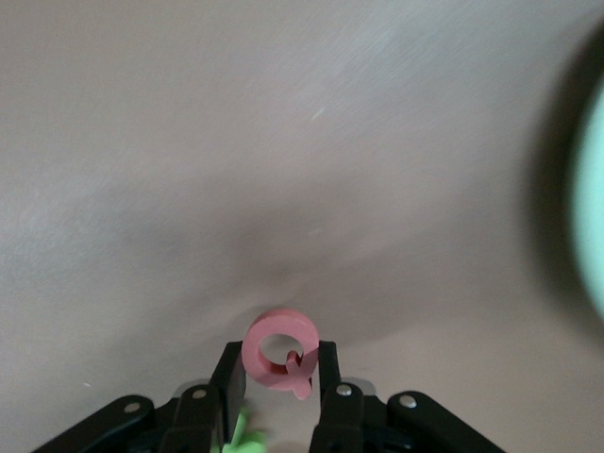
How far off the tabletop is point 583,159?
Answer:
1.0 inches.
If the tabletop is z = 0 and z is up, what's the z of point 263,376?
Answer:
1.1 inches.
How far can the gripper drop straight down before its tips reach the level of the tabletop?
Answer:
0.6 inches.
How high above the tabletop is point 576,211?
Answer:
1.0 inches.
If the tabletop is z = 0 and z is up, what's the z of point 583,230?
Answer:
1.1 inches.
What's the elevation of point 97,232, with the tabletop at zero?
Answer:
0.0 inches.
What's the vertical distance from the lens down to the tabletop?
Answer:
6.5 inches.
